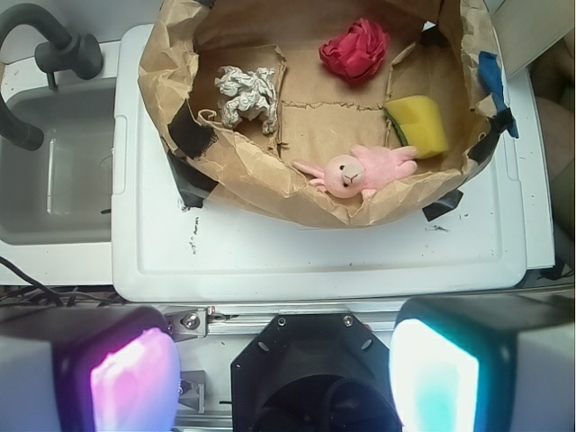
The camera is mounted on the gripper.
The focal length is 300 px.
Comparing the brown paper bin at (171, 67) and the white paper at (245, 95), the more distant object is the white paper.
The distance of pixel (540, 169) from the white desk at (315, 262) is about 254 millimeters.
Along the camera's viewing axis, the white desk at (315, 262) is 280 millimeters out.
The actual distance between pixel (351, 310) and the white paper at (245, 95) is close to 213 millimeters.
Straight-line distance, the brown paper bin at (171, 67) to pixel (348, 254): 212 millimeters.
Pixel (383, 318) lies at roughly 272 millimeters from the camera.
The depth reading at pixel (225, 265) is 282 millimeters.
